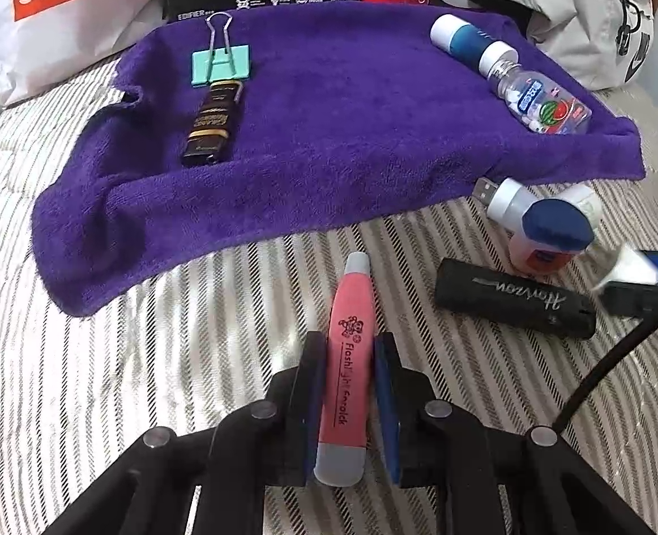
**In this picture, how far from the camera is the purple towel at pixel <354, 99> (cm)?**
20.4 centimetres.

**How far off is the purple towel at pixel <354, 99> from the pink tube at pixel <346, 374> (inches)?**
6.7 inches.

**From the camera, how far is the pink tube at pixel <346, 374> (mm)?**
111 millimetres.

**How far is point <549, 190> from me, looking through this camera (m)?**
0.177 metres.

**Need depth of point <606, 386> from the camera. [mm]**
116 millimetres.

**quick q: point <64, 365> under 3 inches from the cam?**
No.

